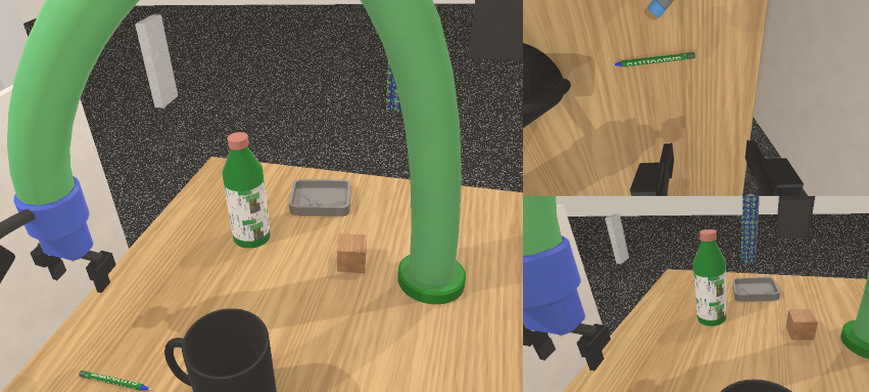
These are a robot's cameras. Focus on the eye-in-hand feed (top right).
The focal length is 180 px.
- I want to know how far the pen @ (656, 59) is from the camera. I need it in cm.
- Roughly 21.3 cm from the viewpoint.
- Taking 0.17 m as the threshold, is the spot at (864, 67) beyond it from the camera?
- Yes
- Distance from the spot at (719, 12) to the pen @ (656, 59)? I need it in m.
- It's about 0.092 m.
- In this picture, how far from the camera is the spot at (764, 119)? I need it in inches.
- It's roughly 38.0 in from the lens.
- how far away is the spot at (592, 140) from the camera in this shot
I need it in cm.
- The camera is 26.4 cm from the spot at (592, 140).
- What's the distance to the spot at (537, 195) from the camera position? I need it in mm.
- 305 mm or so.
